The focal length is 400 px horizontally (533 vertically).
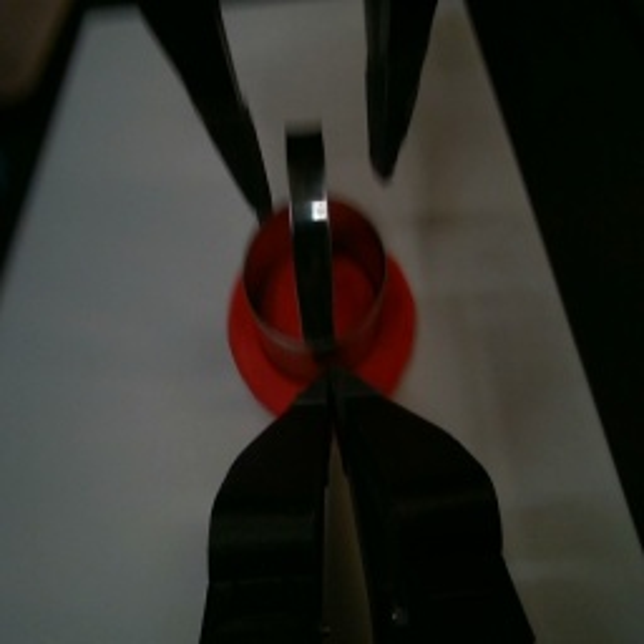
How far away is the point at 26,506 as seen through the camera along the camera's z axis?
0.151 m

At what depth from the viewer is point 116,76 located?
0.235 meters

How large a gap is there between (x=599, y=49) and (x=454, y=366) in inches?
7.15

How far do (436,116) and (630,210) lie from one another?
0.323 ft

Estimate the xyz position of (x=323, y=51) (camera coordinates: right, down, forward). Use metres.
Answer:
(0.001, -0.121, 0.231)

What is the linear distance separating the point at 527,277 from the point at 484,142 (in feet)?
0.206

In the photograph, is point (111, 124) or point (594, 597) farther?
point (111, 124)

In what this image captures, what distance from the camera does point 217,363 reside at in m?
0.167

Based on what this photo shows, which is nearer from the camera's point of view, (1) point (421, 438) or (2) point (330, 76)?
(1) point (421, 438)

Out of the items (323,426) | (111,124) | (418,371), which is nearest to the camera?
(323,426)

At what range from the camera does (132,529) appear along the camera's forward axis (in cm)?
14.6

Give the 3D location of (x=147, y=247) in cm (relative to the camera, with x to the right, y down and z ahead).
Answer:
(-8.4, -2.7, 18.7)

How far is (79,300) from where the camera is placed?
179 mm

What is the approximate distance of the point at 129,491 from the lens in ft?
0.497

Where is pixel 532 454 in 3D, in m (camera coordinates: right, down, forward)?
(0.079, 0.037, 0.147)

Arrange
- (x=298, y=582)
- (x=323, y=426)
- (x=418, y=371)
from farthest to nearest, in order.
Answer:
(x=418, y=371), (x=323, y=426), (x=298, y=582)

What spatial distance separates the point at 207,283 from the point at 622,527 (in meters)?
0.177

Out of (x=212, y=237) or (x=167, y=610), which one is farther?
(x=212, y=237)

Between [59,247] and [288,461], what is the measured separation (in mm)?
170

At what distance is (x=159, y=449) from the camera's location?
0.156 metres

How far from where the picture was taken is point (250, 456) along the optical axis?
0.285ft

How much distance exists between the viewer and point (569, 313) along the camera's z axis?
0.167 meters

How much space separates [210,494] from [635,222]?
0.684ft
